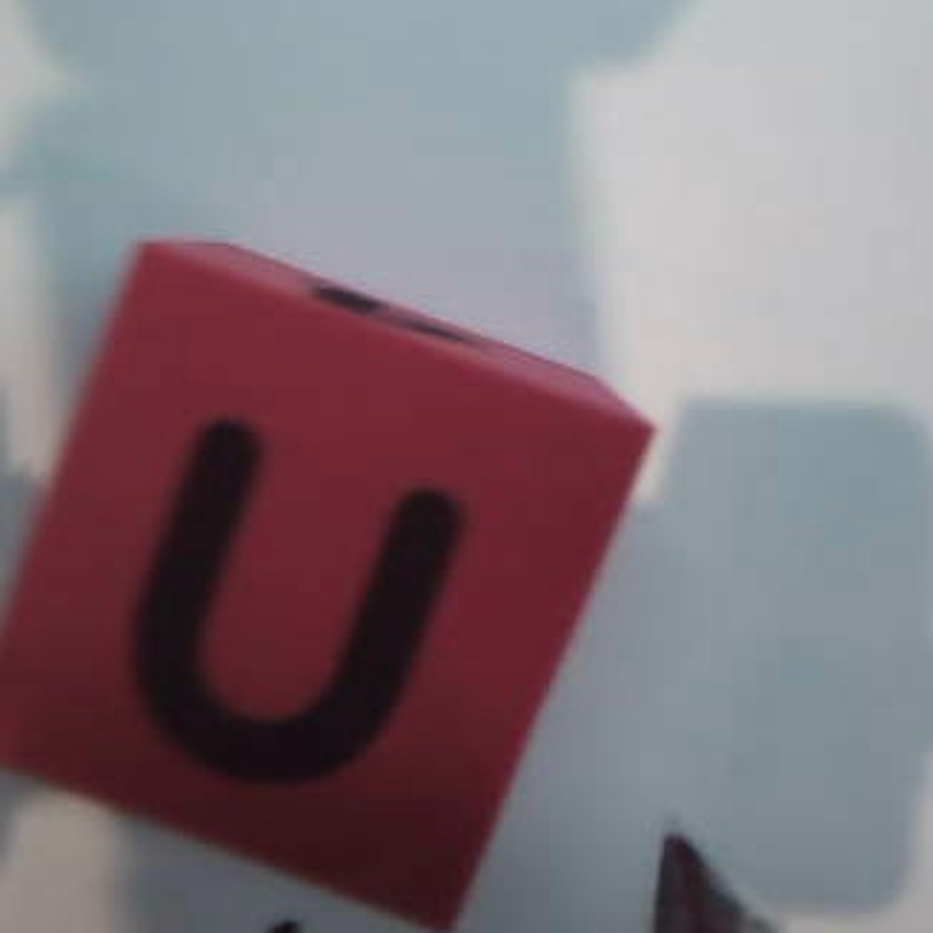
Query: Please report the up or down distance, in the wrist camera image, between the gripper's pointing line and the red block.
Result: Up 0.8 cm.
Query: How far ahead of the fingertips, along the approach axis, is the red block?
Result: 3.1 cm.
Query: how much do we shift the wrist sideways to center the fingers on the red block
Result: Right 0.8 cm.
